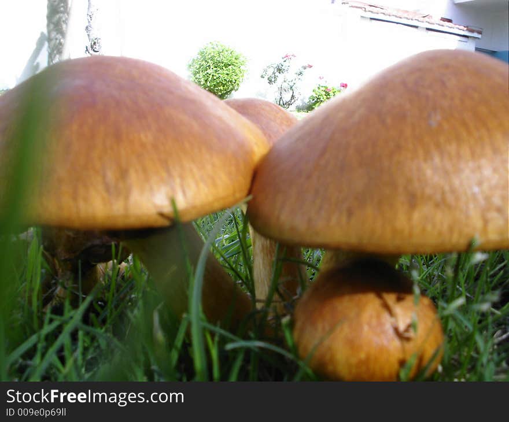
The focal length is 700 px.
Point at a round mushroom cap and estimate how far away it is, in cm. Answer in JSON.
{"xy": [366, 324], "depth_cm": 20.1}
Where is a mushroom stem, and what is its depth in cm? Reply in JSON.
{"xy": [177, 277], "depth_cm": 24.6}
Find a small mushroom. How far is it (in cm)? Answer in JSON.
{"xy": [261, 244], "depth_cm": 30.4}
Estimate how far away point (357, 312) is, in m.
0.20
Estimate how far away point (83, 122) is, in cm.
20.7
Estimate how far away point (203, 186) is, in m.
0.21
